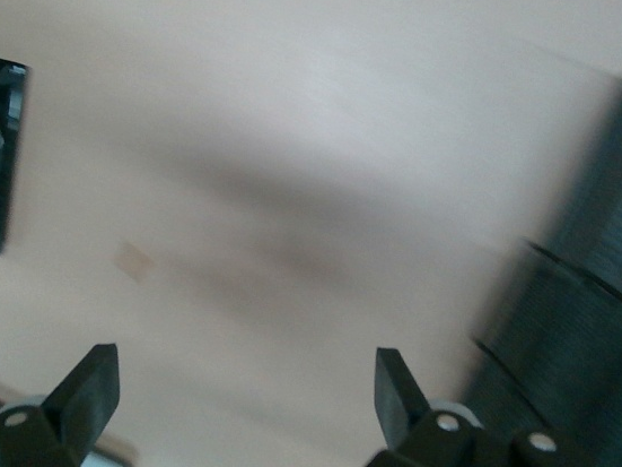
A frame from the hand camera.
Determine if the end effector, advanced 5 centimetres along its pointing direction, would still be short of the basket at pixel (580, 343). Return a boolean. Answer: True
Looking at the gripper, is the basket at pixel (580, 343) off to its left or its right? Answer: From the hand's current position, the basket at pixel (580, 343) is to the right.
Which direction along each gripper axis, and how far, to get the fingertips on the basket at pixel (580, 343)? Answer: The hand-frame displacement from the fingertips to the basket at pixel (580, 343) is 17.6 centimetres right, 2.8 centimetres down and 6.8 centimetres forward.
